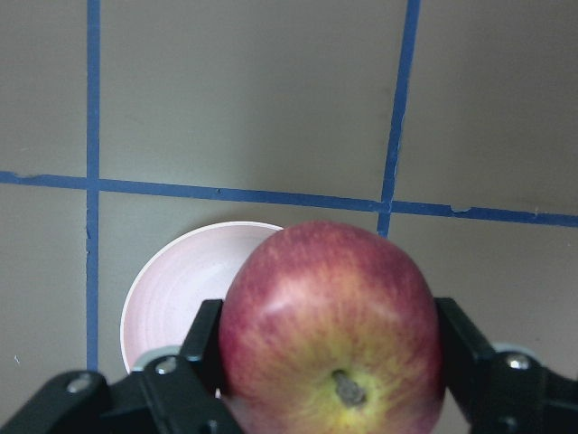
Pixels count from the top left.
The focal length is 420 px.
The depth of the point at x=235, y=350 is 12.2 cm.
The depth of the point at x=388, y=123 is 33.6 cm.
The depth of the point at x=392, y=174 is 34.3 cm.
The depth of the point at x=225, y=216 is 34.8 cm.
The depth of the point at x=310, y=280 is 12.0 cm.
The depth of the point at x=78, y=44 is 32.2 cm.
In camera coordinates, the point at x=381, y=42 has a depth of 32.5 cm.
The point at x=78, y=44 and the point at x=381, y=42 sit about 23.2 cm from each other.
